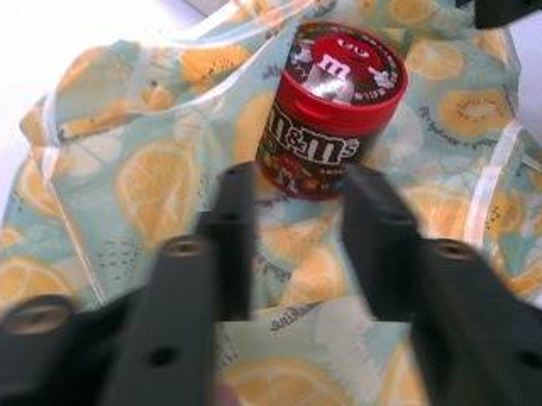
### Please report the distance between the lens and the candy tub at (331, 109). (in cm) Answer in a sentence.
The camera sees the candy tub at (331, 109) at a depth of 15.6 cm.

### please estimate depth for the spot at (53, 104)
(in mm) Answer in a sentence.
The camera sees the spot at (53, 104) at a depth of 126 mm.

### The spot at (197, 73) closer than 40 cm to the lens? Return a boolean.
True

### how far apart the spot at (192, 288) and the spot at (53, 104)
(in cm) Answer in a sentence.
Measured in 3D, the distance from the spot at (192, 288) to the spot at (53, 104) is 9.9 cm.

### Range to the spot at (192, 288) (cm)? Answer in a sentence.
The range from the camera to the spot at (192, 288) is 6.6 cm.

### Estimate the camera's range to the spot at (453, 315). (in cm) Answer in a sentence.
The depth of the spot at (453, 315) is 6.0 cm.

